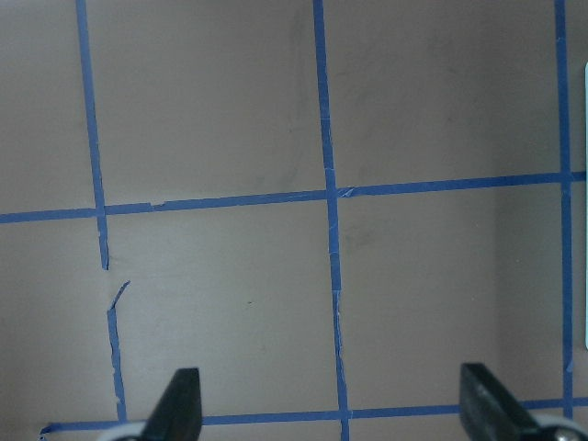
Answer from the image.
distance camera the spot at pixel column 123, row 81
The spot at pixel column 123, row 81 sits about 44.3 centimetres away.
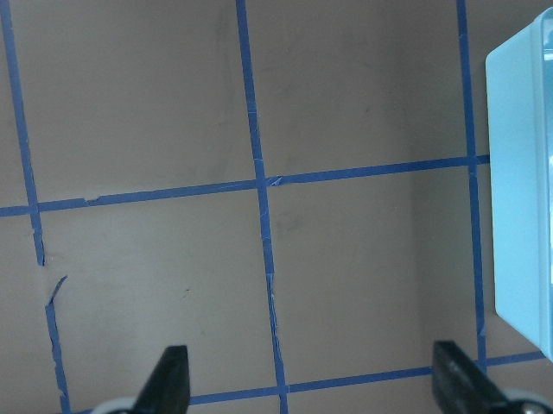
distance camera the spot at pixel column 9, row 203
The spot at pixel column 9, row 203 sits about 43.2 centimetres away.
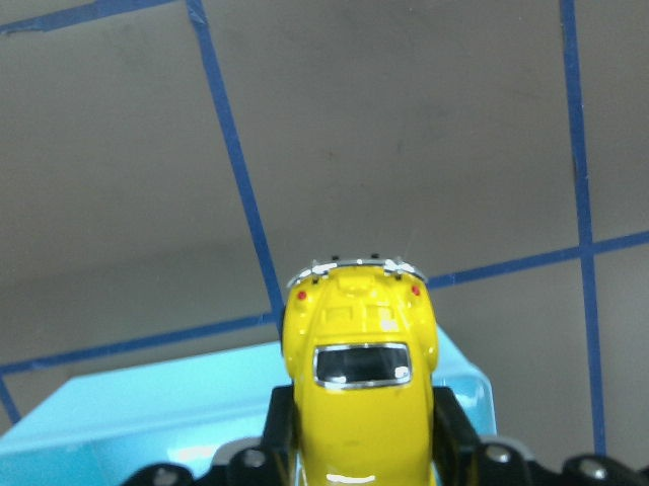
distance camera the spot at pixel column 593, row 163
The spot at pixel column 593, row 163 sits about 33.4 centimetres away.
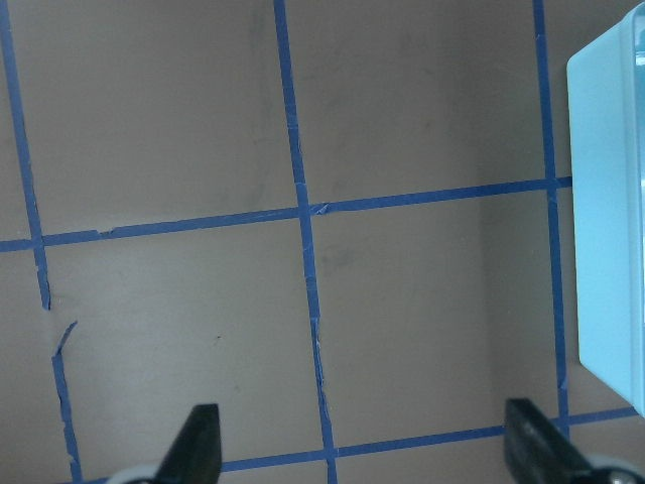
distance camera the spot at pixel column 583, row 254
The spot at pixel column 583, row 254 sits about 44.2 centimetres away.
